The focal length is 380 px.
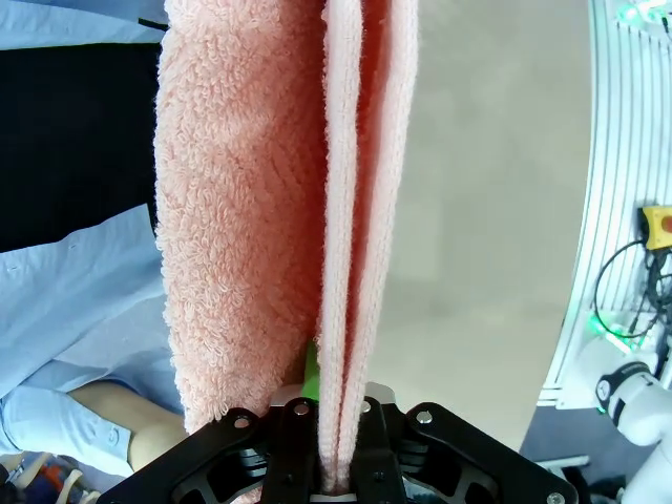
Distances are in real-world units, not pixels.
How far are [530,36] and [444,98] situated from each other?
163 mm

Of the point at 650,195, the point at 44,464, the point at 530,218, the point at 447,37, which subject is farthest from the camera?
the point at 44,464

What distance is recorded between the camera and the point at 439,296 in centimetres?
51.3

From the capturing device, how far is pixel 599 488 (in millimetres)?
1634

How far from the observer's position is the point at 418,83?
17.41 inches

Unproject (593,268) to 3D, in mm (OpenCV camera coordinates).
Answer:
(504, 21, 619)

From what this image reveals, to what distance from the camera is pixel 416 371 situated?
54.8cm

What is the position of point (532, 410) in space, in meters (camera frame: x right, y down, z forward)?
(0.338, 0.260, 0.550)

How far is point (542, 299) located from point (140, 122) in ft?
2.00

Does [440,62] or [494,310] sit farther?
[494,310]

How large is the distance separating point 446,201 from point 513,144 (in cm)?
12.2

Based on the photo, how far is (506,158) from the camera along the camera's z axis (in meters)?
0.46

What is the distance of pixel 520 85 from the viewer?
427mm

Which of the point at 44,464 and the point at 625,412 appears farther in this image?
the point at 44,464

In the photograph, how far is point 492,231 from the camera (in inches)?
19.02

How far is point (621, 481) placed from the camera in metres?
1.61

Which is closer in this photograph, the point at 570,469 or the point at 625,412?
the point at 625,412

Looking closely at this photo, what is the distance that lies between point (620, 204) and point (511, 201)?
0.33 meters

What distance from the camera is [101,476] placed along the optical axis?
2.08 m

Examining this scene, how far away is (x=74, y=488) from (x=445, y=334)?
325.4cm

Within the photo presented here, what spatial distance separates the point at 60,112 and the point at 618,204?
2.885 feet

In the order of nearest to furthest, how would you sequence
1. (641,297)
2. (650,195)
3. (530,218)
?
1. (530,218)
2. (650,195)
3. (641,297)

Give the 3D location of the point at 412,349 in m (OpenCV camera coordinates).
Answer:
(0.114, 0.134, 0.538)
